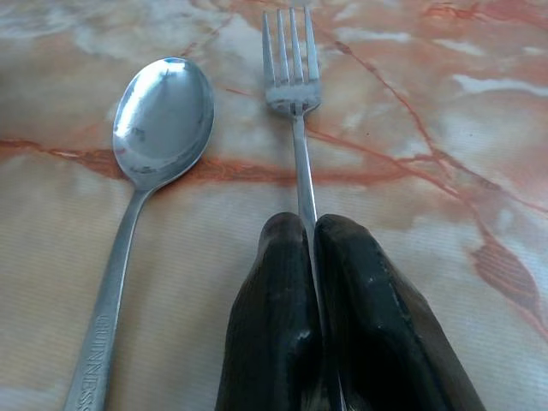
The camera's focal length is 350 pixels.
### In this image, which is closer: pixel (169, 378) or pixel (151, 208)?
Pixel (169, 378)

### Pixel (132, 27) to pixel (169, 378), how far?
7.4 inches

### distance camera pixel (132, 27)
7.7 inches

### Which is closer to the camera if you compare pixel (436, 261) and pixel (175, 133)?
Pixel (436, 261)

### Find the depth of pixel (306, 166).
4.9 inches

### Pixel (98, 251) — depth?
4.5 inches

